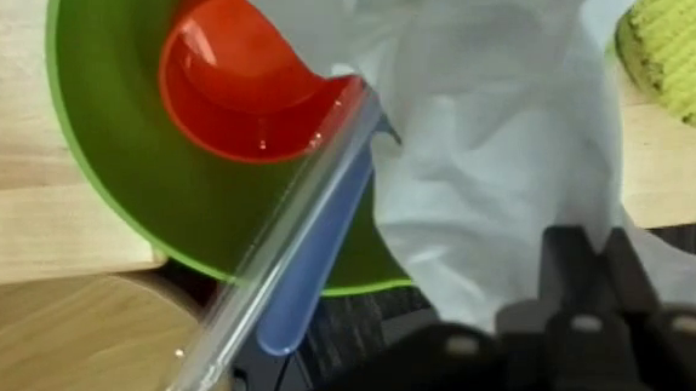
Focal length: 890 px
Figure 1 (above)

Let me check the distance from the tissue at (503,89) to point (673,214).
Around 31.5 cm, point to point.
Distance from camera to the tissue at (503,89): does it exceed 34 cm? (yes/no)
no
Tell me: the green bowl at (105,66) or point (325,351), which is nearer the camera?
The green bowl at (105,66), by the look of it.
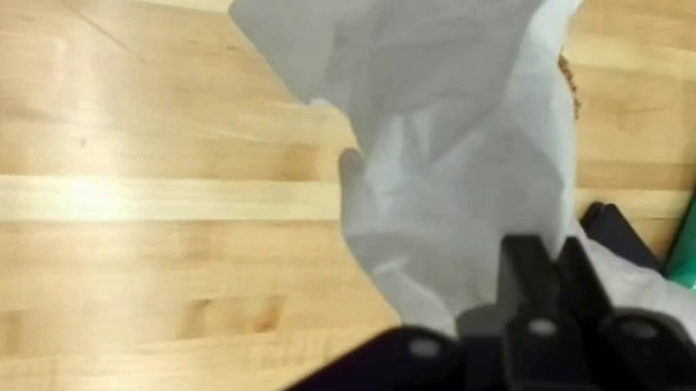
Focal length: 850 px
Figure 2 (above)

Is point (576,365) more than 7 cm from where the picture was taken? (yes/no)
yes
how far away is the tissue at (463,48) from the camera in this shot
It's about 18.1 cm away.
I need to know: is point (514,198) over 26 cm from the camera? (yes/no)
no
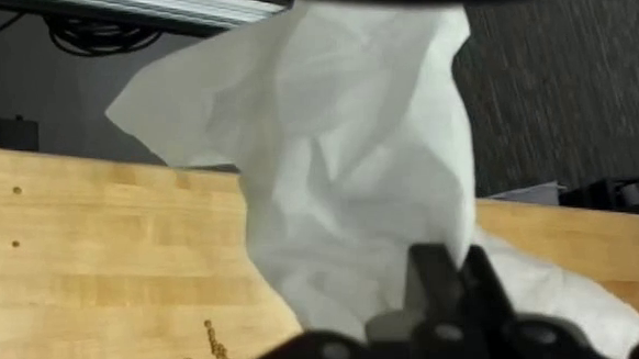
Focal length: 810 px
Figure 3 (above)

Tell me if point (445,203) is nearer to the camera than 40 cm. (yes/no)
yes
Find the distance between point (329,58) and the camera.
18.8 cm from the camera.
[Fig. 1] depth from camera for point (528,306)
It's roughly 14.9 cm from the lens.
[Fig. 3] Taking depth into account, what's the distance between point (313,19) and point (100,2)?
63.6 cm or so.
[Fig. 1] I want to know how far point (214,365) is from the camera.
The camera is 32.5 cm from point (214,365).
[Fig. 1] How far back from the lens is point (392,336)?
It's 175.9 cm away.
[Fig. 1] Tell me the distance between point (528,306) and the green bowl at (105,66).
Approximately 21.4 cm.
